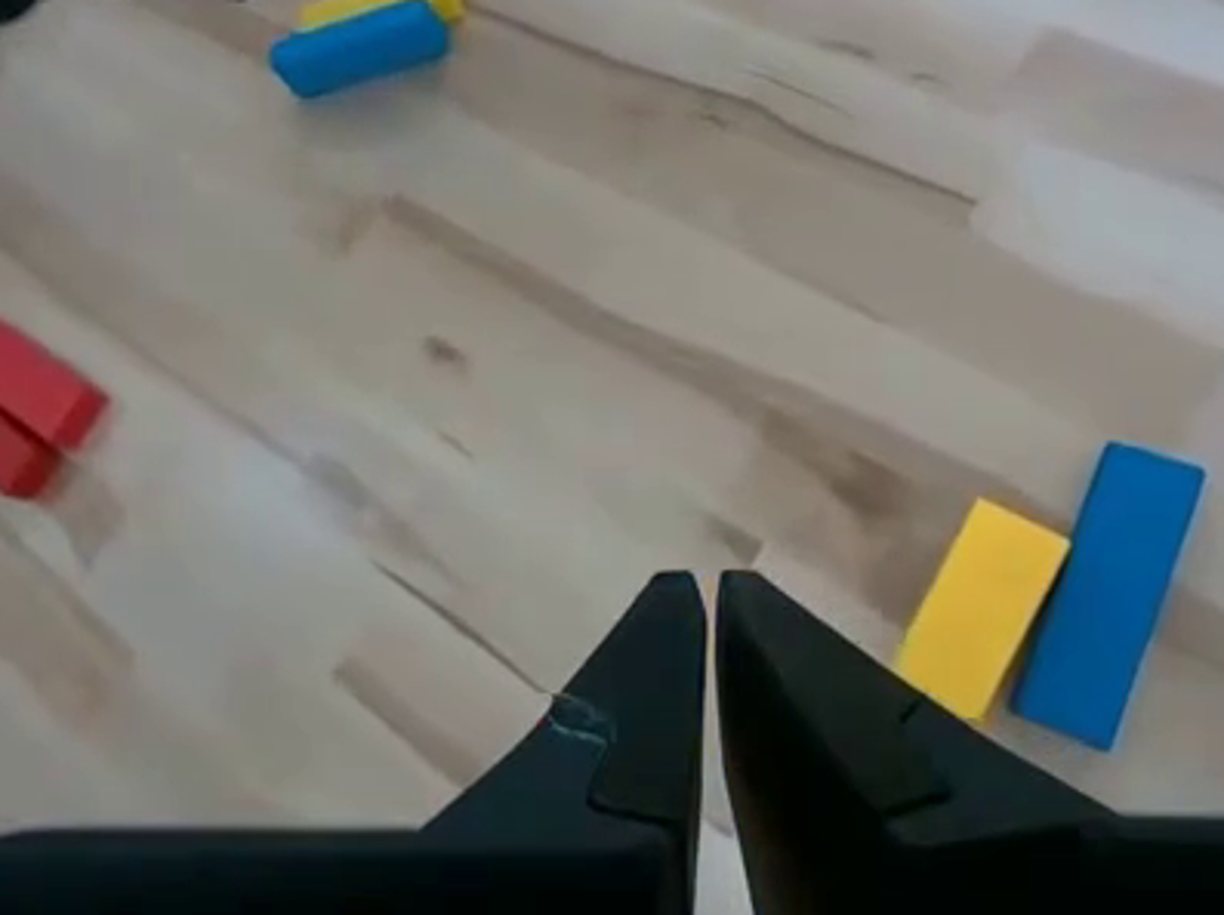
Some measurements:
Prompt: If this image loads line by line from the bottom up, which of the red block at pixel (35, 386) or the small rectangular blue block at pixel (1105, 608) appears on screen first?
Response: The small rectangular blue block

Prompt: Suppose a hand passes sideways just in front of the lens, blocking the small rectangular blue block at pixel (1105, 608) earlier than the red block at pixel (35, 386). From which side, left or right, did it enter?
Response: Right

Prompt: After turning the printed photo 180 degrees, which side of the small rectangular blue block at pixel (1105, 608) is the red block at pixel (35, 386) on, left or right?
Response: Right

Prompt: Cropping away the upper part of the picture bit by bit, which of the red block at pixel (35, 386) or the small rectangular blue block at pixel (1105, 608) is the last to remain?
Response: The small rectangular blue block

